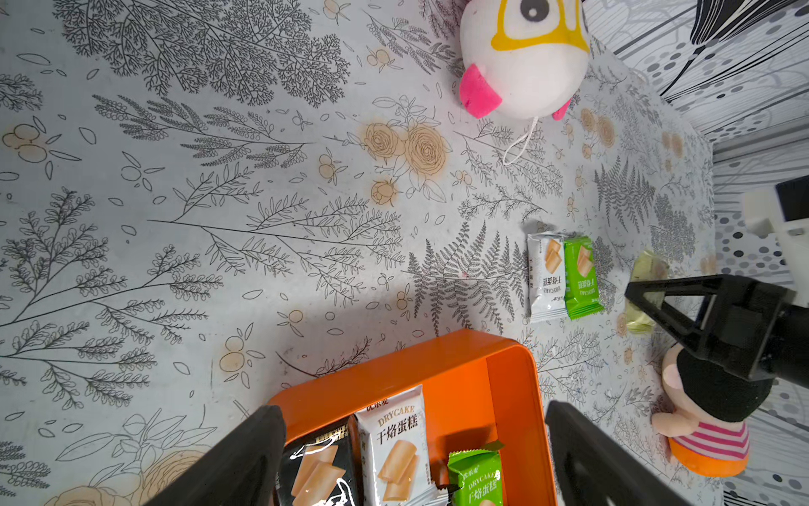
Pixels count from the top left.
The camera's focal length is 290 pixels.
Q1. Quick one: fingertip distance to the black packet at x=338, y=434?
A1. 9.5 centimetres

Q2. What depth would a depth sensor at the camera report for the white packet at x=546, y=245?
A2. 28.3 centimetres

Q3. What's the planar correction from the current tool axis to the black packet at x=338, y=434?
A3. left 4.2 centimetres; down 7.5 centimetres

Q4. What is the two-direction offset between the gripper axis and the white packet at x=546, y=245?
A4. right 13.5 centimetres; down 3.2 centimetres

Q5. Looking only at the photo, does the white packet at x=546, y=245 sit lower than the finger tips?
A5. no

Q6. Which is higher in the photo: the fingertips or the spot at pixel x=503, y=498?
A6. the fingertips

